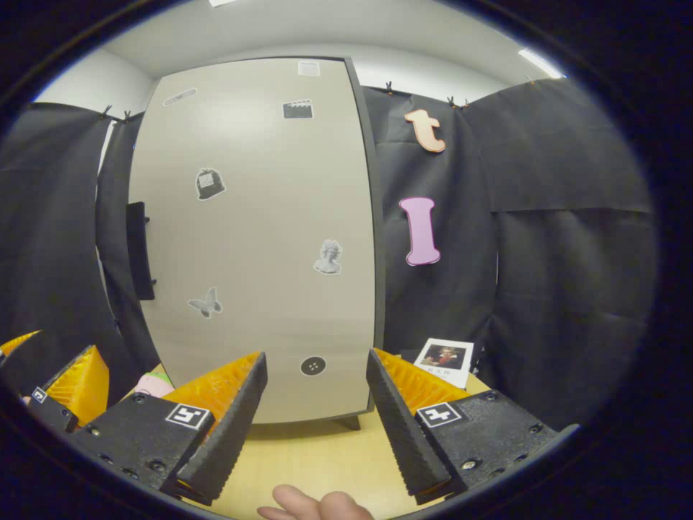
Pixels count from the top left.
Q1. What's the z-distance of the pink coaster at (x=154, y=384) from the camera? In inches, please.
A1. about 16.4 inches

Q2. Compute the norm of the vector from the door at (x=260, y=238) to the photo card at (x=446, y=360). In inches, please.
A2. about 25.1 inches

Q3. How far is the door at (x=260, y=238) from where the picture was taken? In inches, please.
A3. about 10.4 inches

